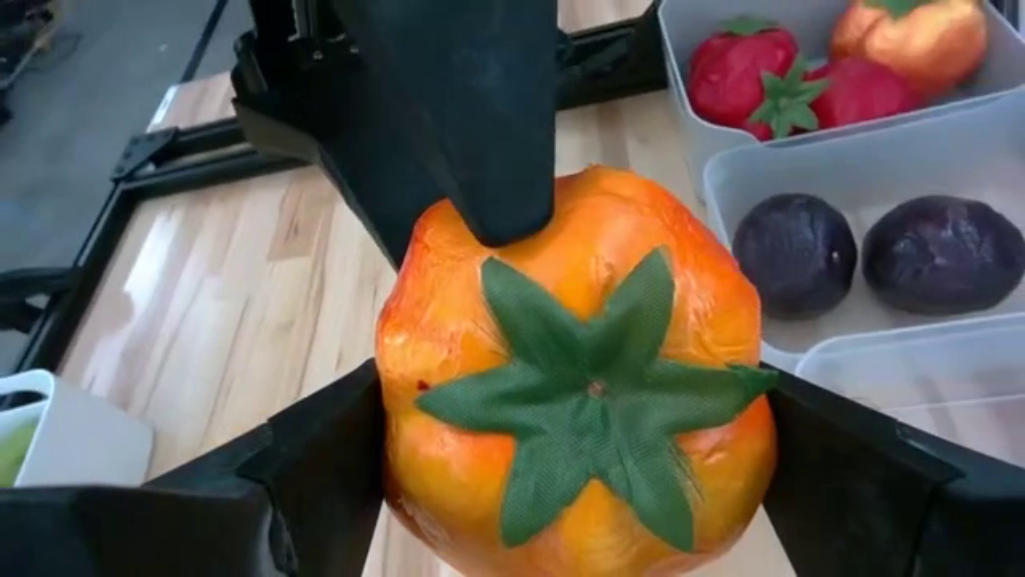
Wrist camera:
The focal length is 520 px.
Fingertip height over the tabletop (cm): 19
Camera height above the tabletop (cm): 29
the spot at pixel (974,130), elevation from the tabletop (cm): 5
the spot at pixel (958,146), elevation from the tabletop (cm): 4
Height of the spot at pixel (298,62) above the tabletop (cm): 22
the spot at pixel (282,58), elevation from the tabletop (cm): 22
